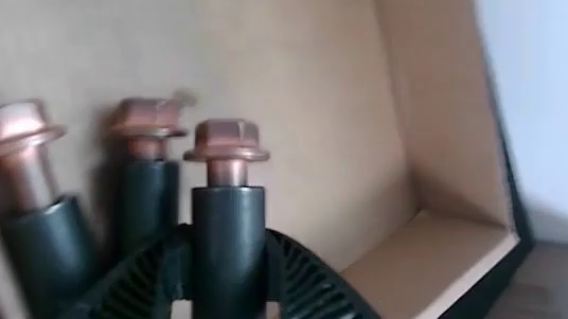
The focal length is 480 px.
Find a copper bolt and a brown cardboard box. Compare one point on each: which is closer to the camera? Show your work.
Copper bolt: pixel (11, 134), depth ≈ 11.1 cm
Brown cardboard box: pixel (324, 28), depth ≈ 17.8 cm
Depths: 11.1 < 17.8
Closer to the camera: copper bolt
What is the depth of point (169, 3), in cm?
14.5
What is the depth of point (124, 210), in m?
0.13
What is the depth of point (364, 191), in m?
0.19
